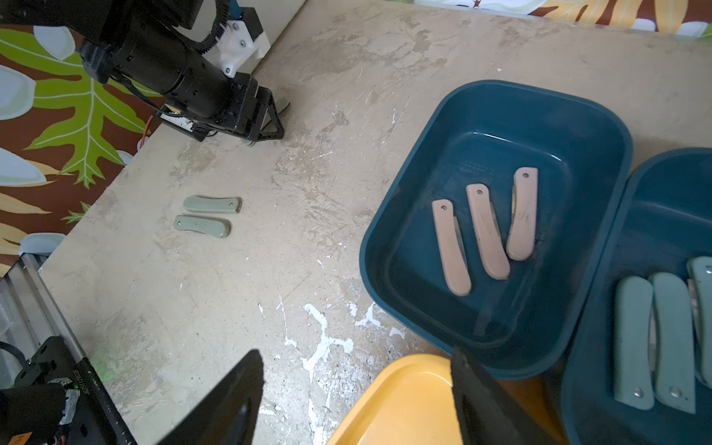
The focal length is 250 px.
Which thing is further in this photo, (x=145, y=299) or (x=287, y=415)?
(x=145, y=299)

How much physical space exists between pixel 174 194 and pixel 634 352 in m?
0.581

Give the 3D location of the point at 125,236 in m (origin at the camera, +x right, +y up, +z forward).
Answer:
(-0.373, -0.021, 0.407)

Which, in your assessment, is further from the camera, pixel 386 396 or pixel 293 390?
pixel 293 390

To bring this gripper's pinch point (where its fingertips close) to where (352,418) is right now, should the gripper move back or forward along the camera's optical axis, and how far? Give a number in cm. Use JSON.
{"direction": "forward", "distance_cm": 9.0}

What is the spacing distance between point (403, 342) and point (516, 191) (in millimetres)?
191

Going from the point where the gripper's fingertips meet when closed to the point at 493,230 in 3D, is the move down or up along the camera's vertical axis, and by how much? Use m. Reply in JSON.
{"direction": "up", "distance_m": 0.042}

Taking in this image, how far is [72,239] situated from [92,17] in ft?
1.391

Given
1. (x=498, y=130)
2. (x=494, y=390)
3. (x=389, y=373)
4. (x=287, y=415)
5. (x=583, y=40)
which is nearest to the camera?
(x=494, y=390)

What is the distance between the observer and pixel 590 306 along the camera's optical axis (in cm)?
17.4

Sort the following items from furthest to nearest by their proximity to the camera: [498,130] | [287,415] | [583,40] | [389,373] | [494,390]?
1. [583,40]
2. [498,130]
3. [287,415]
4. [389,373]
5. [494,390]

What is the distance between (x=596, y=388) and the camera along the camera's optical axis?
0.205m

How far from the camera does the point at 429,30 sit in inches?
15.85

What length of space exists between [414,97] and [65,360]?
591 millimetres

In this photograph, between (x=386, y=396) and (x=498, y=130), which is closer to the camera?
(x=386, y=396)

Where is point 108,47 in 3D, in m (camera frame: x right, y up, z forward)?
(-0.208, 0.137, 0.211)

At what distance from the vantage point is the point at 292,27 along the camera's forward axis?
49.5 cm

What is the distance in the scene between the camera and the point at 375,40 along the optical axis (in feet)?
1.396

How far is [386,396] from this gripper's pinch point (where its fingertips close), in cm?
17.7

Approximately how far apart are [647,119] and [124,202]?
2.441ft

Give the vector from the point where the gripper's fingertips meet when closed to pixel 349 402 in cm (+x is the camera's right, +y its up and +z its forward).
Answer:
(-0.5, -11.6, 15.3)

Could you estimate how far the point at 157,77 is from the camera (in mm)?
239

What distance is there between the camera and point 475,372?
0.079 meters

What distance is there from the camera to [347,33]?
44.8 cm

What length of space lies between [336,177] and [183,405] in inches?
12.30

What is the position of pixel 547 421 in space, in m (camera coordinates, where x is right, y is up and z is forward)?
(0.160, -0.153, 0.206)

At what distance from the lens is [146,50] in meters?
0.221
